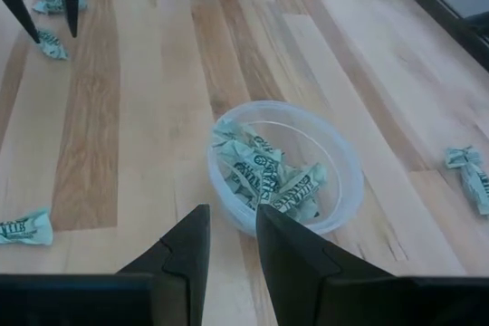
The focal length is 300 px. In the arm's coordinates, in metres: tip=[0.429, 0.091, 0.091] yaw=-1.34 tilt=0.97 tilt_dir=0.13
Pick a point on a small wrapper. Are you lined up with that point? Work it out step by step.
Small wrapper: at (28, 230)
Where the gripper would land if lowered vertically: (198, 283)
Error right in the picture ≈ -0.113 m
Error up in the picture ≈ 0.026 m
Picture right, in the arm's axes = (cos(yaw), sin(yaw)) = (cos(-1.34), sin(-1.34)) = (0.229, -0.973)
Picture up, in the arm's axes = (-sin(yaw), cos(yaw)) = (0.973, 0.229)
Move = error right · picture right + error up · picture up = -0.113 · (0.229, -0.973) + 0.026 · (0.973, 0.229) = (-0.001, 0.116) m
Goal = tip + move = (0.429, 0.091) + (-0.001, 0.116) = (0.428, 0.207) m
Distance to move = √((-0.001)² + 0.116²) = 0.116 m
Lined up (within 0.02 m)? 0.116 ≥ 0.02, so no
